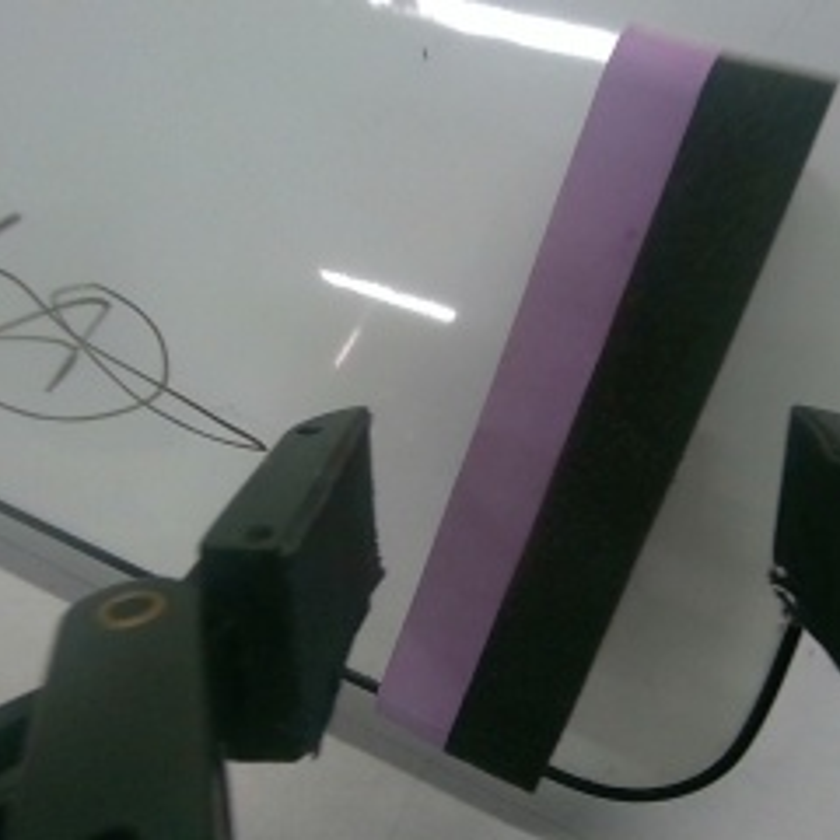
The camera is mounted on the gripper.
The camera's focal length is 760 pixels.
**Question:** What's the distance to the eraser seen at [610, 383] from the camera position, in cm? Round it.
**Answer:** Depth: 12 centimetres.

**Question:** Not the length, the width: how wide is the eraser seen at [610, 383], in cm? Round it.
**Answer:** Something like 3 centimetres.

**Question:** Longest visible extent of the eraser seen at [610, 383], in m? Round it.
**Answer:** It comes to about 0.12 metres.

